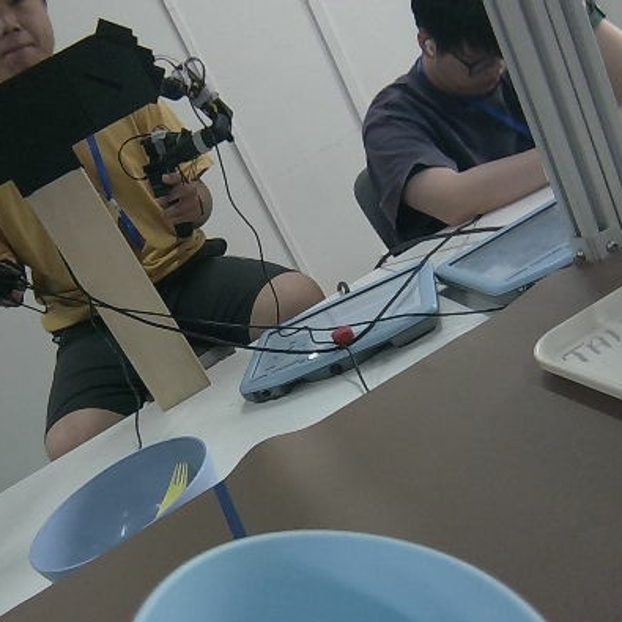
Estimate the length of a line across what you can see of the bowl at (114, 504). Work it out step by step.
True size: about 19.1 cm
Edges: (31, 556), (205, 449)
Apparent size = sqrt((205 - 31)^2 + (556 - 449)^2) = 204 px
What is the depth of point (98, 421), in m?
1.295
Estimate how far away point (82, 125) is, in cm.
106.3
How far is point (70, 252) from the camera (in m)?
1.109
